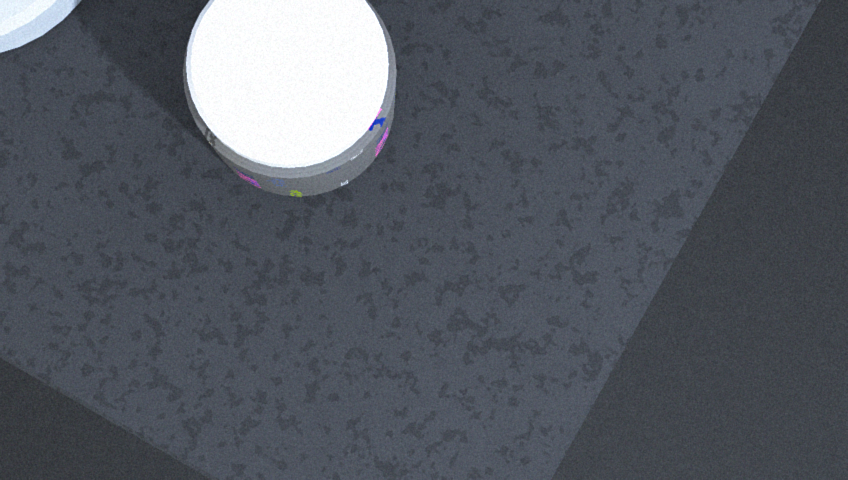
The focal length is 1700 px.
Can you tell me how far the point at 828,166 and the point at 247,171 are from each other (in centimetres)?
83.2

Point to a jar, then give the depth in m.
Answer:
[292, 89], 0.616 m

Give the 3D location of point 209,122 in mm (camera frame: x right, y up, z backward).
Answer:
(-78, 43, -615)

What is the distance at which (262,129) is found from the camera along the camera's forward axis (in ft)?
2.017

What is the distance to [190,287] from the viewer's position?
705 millimetres

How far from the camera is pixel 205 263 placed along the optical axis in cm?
70.6

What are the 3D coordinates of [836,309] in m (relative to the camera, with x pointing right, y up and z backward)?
(0.332, -0.056, -1.367)

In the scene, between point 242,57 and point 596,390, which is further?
point 596,390

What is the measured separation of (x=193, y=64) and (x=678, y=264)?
80.8 centimetres

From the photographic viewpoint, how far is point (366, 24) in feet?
2.029

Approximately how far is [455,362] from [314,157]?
132 mm

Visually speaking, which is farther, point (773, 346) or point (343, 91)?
point (773, 346)

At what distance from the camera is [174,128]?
0.709 meters

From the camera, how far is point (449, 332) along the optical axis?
70.6cm

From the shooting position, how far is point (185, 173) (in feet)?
2.323

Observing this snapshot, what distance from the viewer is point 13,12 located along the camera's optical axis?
676mm

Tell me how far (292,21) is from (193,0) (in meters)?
0.109

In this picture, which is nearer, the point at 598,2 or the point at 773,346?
the point at 598,2
